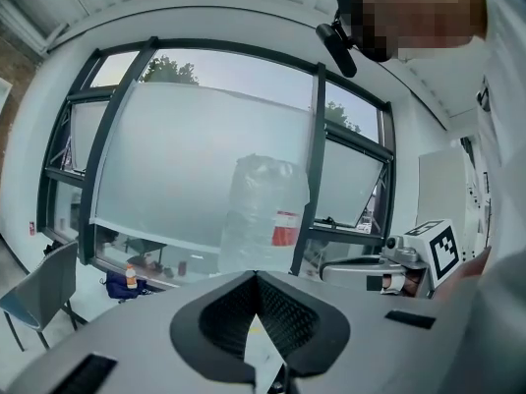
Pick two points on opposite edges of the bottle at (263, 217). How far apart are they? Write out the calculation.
Real size: about 22.4 cm
Edge pixels: (229, 211), (300, 225)
Size in pixels = sqrt((300 - 229)^2 + (225 - 211)^2) = 72 px
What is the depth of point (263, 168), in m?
0.43
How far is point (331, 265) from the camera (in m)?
0.17
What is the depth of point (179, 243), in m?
0.98
